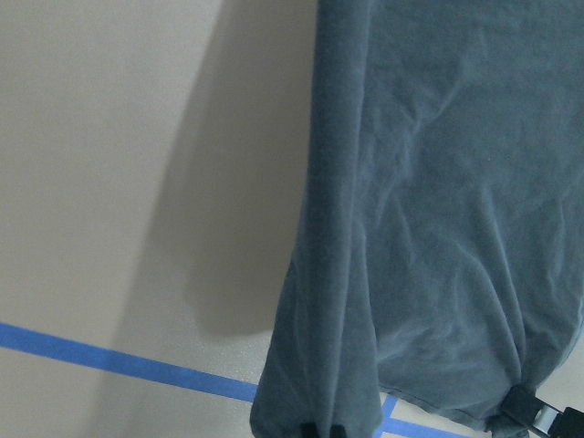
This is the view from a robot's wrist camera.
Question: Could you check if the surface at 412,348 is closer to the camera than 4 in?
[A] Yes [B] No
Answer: B

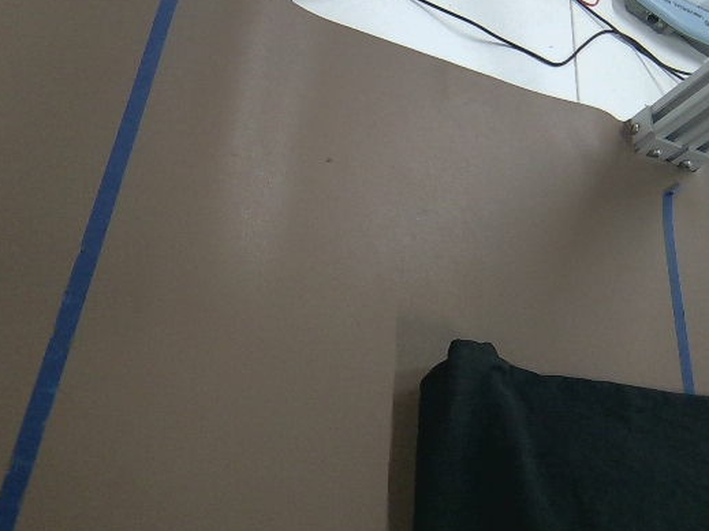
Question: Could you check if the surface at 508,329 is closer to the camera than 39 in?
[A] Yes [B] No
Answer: A

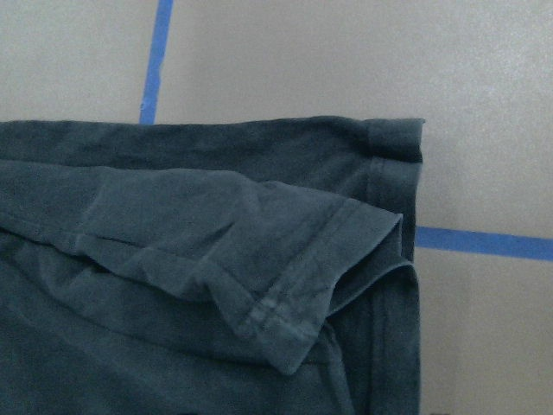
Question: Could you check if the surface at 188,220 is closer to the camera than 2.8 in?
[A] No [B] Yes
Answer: A

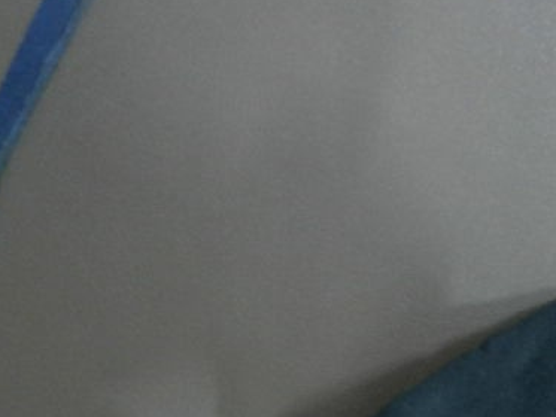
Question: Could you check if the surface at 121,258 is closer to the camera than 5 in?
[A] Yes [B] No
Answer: B

